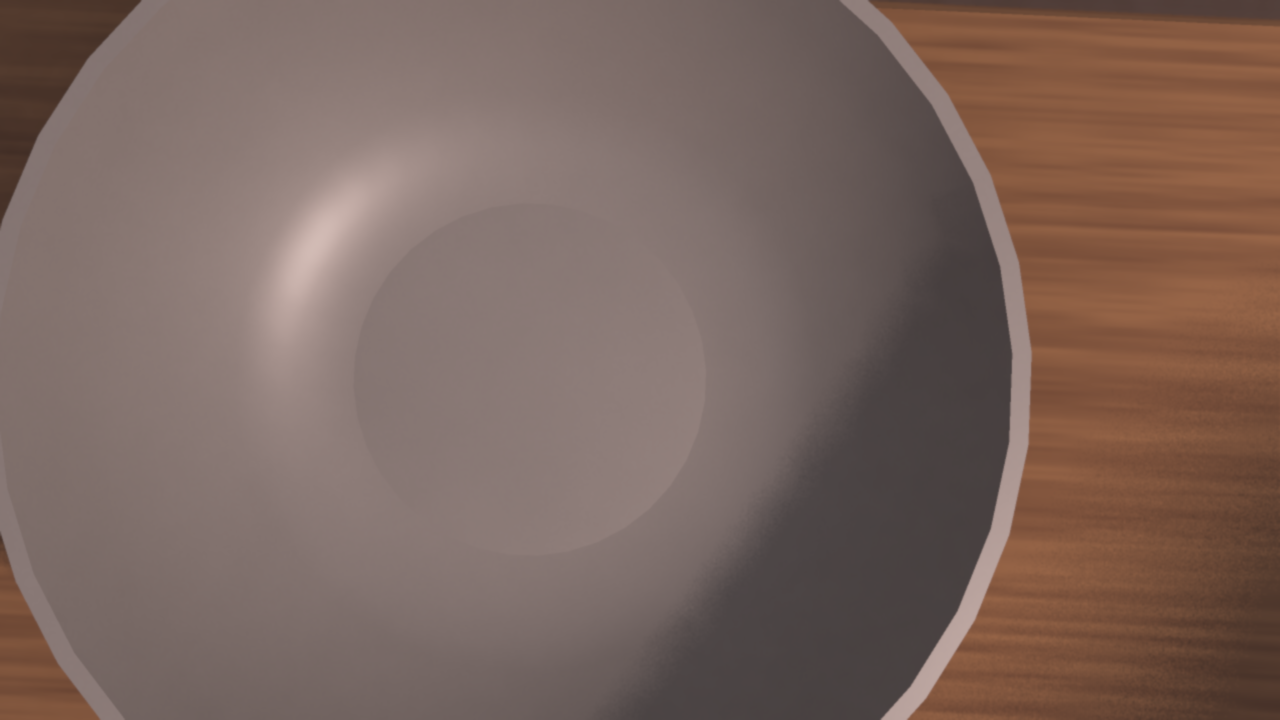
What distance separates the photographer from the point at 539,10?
229mm

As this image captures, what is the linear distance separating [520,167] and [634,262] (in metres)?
0.029

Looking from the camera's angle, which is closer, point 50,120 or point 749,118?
point 50,120

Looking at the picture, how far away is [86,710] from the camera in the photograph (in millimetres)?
251

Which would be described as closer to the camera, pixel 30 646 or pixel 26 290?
pixel 26 290

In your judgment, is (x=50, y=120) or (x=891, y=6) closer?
(x=50, y=120)

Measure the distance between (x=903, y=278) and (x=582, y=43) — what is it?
0.072m

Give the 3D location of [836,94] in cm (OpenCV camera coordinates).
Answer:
(3.3, -4.5, 21.8)

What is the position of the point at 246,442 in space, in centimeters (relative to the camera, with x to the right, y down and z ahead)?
(-7.3, 1.5, 24.0)

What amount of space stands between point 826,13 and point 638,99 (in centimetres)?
4.5

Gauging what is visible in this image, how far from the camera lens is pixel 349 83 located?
0.765 ft

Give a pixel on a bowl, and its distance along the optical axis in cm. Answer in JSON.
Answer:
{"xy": [507, 364], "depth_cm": 24.8}

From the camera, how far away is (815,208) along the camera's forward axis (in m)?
0.234

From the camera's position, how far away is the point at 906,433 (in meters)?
0.224

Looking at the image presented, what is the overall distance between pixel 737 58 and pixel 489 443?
0.086m

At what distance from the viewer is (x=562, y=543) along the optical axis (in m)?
0.248

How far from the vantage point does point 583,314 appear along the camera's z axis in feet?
0.815

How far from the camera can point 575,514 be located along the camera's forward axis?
0.248 metres
